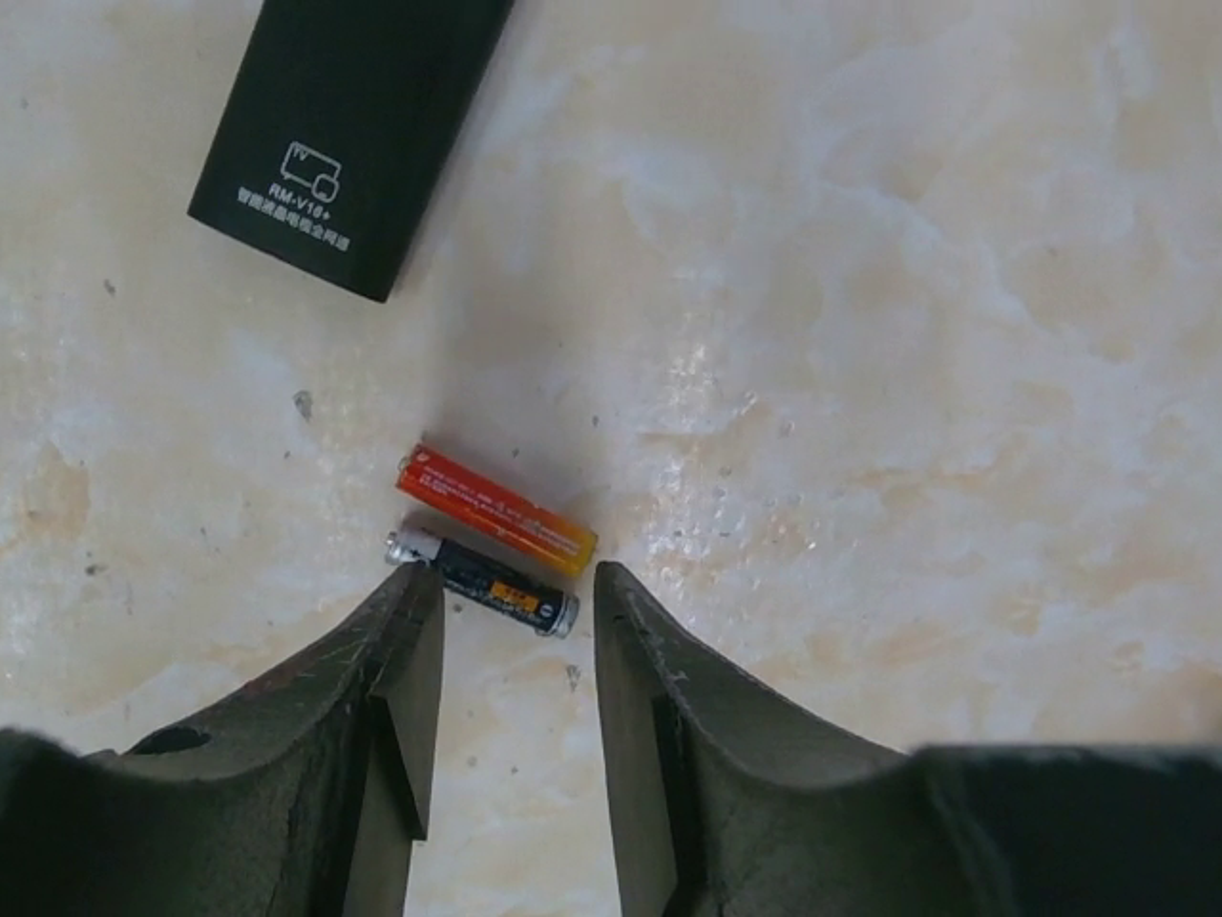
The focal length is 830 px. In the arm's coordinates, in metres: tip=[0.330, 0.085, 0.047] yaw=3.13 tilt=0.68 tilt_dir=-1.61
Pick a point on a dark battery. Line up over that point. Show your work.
Dark battery: at (482, 577)
Going straight down, the gripper lands at: (512, 542)
Gap right in the picture ~ -0.007 m
Gap up in the picture ~ -0.007 m
Picture right, in the arm's axes = (cos(yaw), sin(yaw)) = (cos(3.13), sin(3.13)) = (-1.000, 0.012)
Picture up, in the arm's axes = (-sin(yaw), cos(yaw)) = (-0.012, -1.000)
Move = gap right * picture right + gap up * picture up = -0.007 * (-1.000, 0.012) + (-0.007) * (-0.012, -1.000) = (0.007, 0.007) m
Goal = tip + move = (0.330, 0.085) + (0.007, 0.007) = (0.337, 0.092) m
Distance to move = sqrt(0.007**2 + 0.007**2) = 0.010 m
Lined up to begin with (within 0.02 m)? 0.010 < 0.02, so yes
